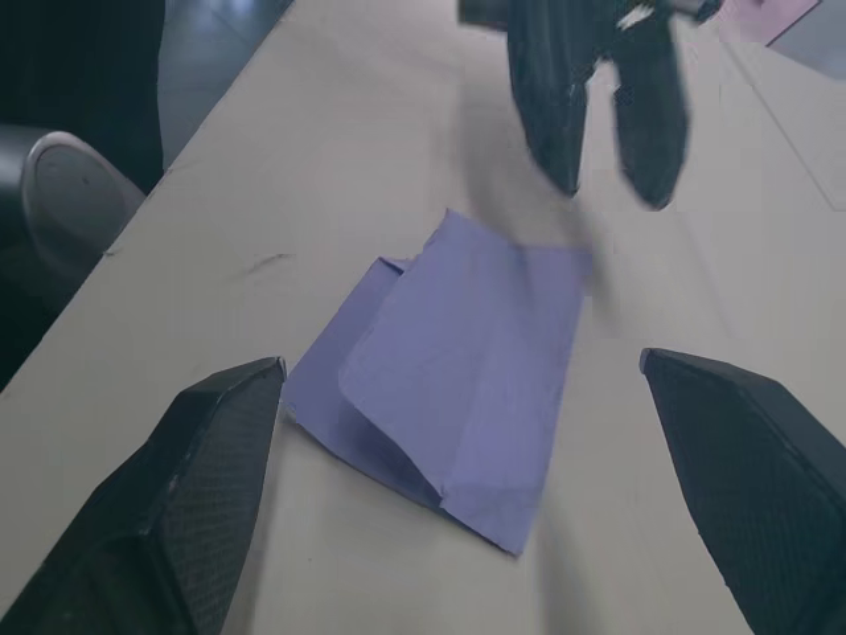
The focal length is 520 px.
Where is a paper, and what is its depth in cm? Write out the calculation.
Location: (447, 349)
Edge pixels: (322, 335), (559, 405)
Size in the image = √((559 - 322)² + (405 - 335)²) = 247 px
Real size ≈ 7.6 cm
Depth = focal length × real size / size in the image = 520 × 7.6 / 247 = 16.0 cm
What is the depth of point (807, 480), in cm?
6.1
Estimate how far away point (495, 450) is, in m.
0.142
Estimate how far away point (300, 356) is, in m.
0.142
